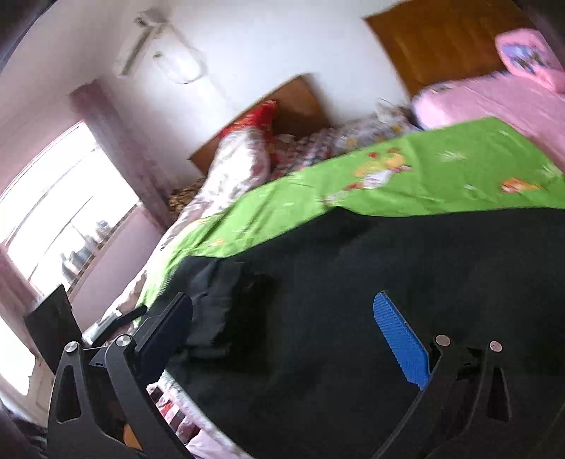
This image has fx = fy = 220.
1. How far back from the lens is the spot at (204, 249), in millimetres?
~588 millimetres
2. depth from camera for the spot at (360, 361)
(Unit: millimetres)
~164 millimetres
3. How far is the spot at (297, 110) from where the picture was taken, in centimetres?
~145.2 centimetres
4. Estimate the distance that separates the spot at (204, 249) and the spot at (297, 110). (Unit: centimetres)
~133.8 centimetres
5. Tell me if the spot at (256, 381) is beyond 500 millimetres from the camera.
no
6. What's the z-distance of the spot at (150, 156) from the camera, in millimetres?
~2184 millimetres
